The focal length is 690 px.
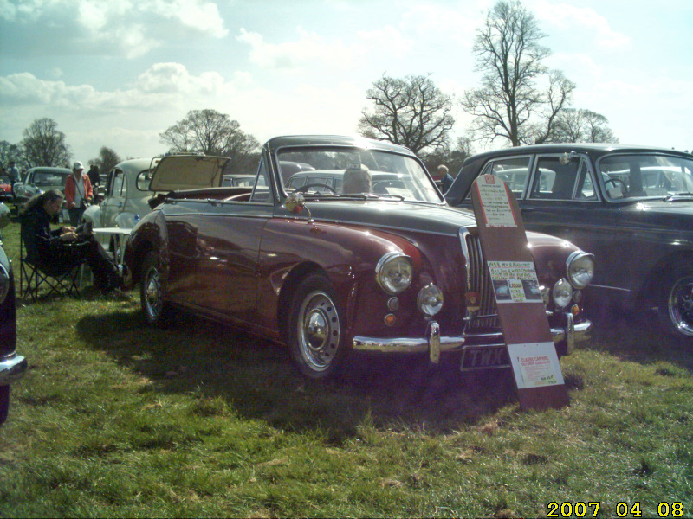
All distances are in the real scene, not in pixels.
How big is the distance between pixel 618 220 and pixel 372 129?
39.0 m

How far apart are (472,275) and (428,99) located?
4182cm

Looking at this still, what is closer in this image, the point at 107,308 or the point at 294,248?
the point at 294,248

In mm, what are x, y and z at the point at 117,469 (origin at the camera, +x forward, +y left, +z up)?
(3119, 1041, -954)

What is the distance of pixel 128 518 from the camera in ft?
8.64

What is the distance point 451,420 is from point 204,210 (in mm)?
3123

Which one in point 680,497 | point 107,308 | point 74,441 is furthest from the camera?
point 107,308

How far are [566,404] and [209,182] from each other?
900 centimetres

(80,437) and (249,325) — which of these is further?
(249,325)

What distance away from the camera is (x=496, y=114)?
3997cm

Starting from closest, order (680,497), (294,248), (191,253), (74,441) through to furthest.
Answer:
(680,497), (74,441), (294,248), (191,253)

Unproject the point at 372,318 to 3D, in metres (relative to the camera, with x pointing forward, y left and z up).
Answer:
(4.05, -0.16, -0.35)

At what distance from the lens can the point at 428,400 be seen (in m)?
4.28

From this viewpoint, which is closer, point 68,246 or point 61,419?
point 61,419

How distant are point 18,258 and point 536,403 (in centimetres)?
943

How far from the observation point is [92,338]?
20.0 ft

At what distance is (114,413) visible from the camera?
395 centimetres

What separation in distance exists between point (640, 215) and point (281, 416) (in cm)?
409

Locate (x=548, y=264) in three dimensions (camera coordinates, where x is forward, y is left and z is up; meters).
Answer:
(4.79, -1.41, -0.03)

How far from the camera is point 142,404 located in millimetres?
4168

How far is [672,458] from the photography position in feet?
11.0

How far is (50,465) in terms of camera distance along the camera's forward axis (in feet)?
10.2

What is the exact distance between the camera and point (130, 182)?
11859 millimetres
